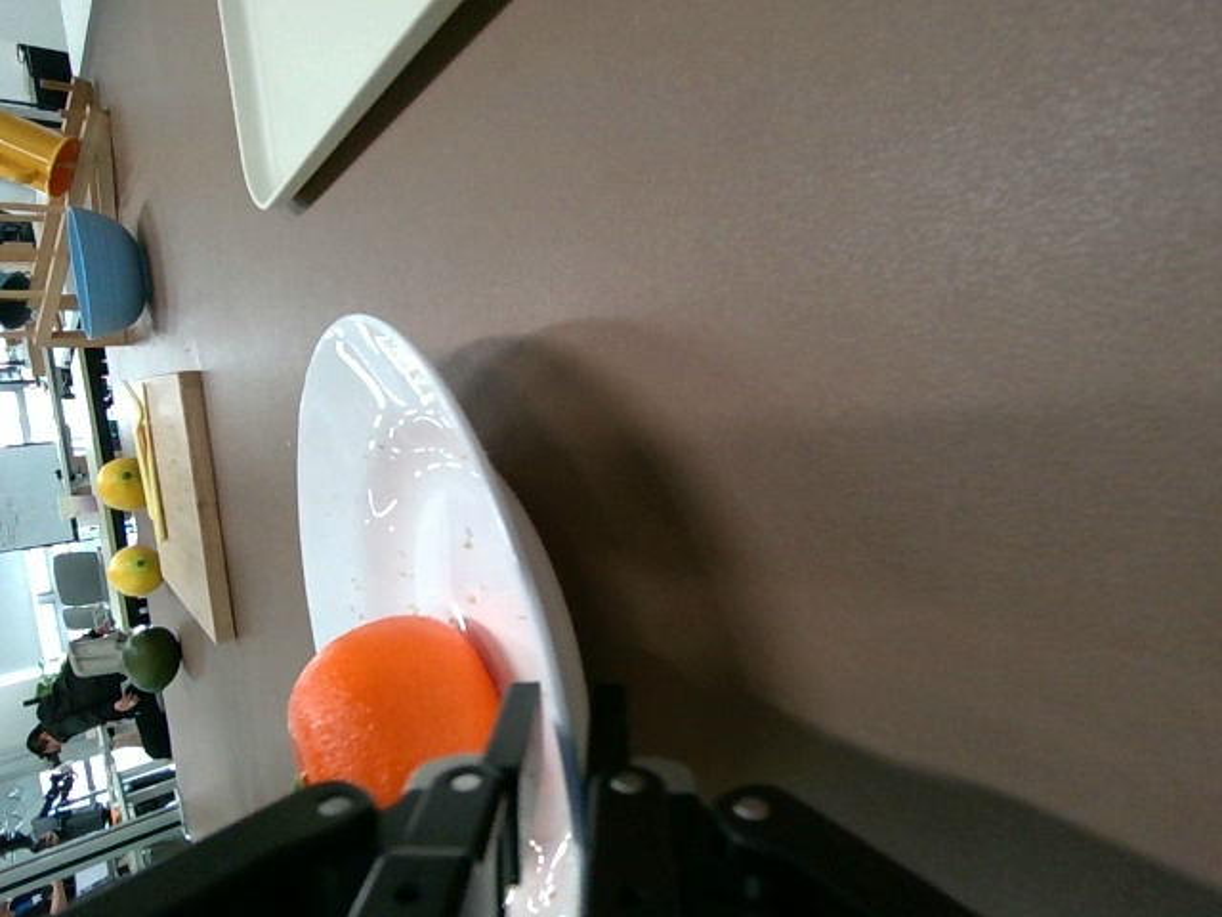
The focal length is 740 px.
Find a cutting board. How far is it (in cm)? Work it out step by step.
Position in the image: (193, 549)
Edge pixels: (169, 376), (200, 626)
Apparent span = √((200 − 169)² + (626 − 376)²) = 252 px
Physical span ≈ 24.4 cm
Distance from the camera = focal length × physical span / apparent span = 740 × 24.4 / 252 = 71.7 cm
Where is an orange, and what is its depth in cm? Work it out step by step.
Position in the image: (396, 696)
Edge pixels: (297, 759), (478, 655)
Apparent span = √((478 − 297)² + (759 − 655)²) = 209 px
Physical span ≈ 5.4 cm
Distance from the camera = focal length × physical span / apparent span = 740 × 5.4 / 209 = 19.1 cm
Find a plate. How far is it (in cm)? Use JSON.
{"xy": [413, 530], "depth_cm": 25.7}
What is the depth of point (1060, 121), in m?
0.103
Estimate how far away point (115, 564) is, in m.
0.948
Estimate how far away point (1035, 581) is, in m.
0.114
